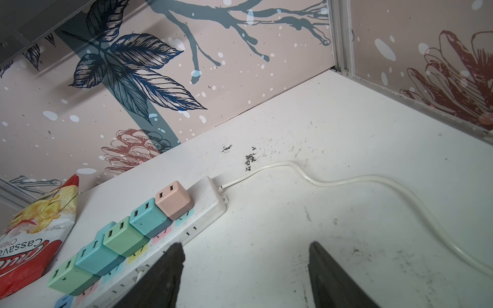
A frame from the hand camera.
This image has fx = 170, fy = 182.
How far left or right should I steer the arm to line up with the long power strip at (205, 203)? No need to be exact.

6 centimetres left to line up with the long power strip at (205, 203).

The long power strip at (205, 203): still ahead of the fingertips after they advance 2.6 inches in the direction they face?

Yes.

